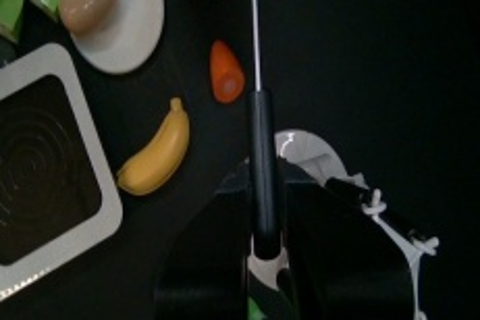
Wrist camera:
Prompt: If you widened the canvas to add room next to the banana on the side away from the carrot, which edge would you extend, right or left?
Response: Left

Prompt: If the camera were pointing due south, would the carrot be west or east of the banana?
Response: West

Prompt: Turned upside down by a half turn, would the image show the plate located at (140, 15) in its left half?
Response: No

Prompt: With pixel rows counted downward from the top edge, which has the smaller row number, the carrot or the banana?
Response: The carrot

